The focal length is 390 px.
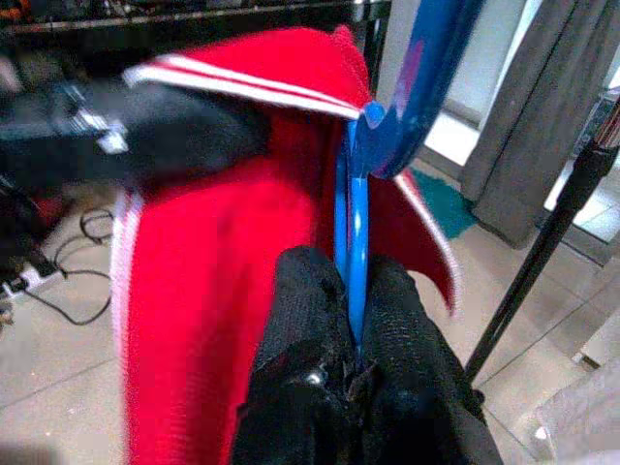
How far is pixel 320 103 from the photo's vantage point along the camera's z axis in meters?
0.108

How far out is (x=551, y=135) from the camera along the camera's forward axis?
101.0cm

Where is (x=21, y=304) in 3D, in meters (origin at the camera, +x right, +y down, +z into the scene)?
(-0.757, 0.202, 1.028)

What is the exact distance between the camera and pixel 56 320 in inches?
38.85

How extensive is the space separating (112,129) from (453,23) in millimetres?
95

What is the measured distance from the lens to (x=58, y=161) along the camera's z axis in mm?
116

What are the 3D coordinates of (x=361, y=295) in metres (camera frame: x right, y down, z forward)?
(0.010, 0.013, 0.076)

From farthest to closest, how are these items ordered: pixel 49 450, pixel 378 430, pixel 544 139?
pixel 544 139
pixel 49 450
pixel 378 430

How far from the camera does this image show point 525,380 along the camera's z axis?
0.959m

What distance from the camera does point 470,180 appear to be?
1250 mm

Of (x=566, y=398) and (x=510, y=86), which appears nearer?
(x=566, y=398)

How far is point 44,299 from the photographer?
103.6 centimetres

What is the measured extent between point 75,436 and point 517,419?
953 millimetres

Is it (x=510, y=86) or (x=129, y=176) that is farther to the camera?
(x=510, y=86)

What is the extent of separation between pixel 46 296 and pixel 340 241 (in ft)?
3.938

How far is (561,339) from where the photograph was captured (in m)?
1.041
